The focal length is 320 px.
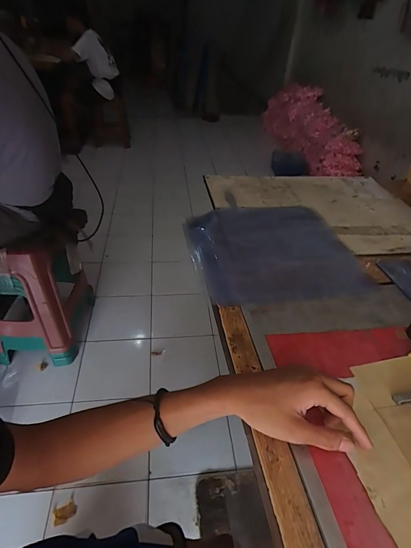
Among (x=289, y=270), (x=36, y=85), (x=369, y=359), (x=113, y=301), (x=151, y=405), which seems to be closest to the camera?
(x=151, y=405)

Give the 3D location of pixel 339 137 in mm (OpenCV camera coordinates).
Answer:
(1047, -1069, 2517)

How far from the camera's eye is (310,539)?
27.0cm

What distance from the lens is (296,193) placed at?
80.4 cm

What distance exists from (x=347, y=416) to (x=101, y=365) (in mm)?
1262

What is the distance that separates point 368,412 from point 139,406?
251mm

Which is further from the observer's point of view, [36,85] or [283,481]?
[36,85]

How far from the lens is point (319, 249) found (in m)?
0.584

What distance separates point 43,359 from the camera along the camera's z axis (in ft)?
4.324

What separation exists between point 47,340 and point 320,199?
112.1 centimetres

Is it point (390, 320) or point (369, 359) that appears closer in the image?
point (369, 359)

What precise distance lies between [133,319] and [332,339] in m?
1.260

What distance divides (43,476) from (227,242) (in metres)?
0.425

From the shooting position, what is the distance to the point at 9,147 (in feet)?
2.973

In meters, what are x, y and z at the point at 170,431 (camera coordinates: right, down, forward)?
(-0.037, 0.170, 0.345)

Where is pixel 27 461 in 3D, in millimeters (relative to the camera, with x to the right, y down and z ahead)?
(-186, 196, 335)

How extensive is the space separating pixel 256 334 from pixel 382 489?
20.7 centimetres

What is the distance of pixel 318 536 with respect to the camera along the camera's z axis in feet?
0.890

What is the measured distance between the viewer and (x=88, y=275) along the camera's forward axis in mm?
1891

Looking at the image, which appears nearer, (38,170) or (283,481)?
(283,481)

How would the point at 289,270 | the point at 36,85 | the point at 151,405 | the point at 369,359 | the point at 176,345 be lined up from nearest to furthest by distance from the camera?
the point at 151,405 < the point at 369,359 < the point at 289,270 < the point at 36,85 < the point at 176,345

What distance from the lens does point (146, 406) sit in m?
0.347

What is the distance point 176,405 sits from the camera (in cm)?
33.7
